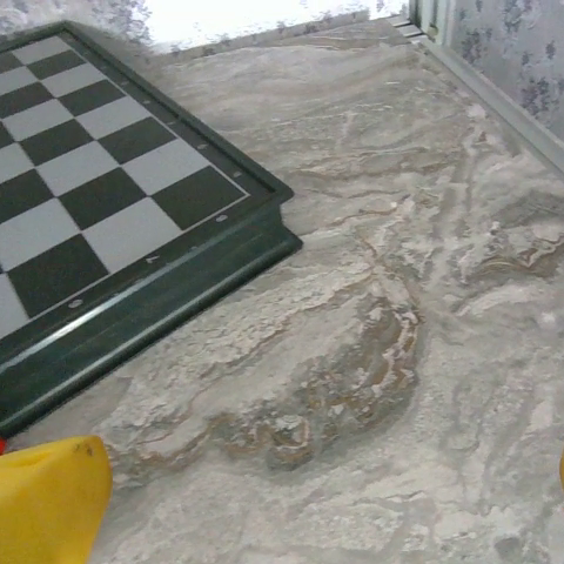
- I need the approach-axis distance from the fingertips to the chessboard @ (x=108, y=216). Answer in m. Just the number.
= 0.167
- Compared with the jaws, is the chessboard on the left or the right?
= left
